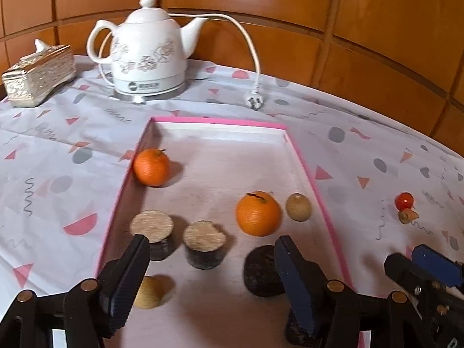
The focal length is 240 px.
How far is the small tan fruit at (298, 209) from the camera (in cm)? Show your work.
Actual span ~ 2.7 cm
Edges: (295, 221), (302, 194)
Apparent span = sqrt((302 - 295)**2 + (221 - 194)**2) = 28 px
Distance = focal length * actual span / apparent span = 240 * 2.7 / 28 = 23.1 cm
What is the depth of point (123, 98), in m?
0.40
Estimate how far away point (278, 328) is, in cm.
14.4
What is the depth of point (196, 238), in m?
0.17
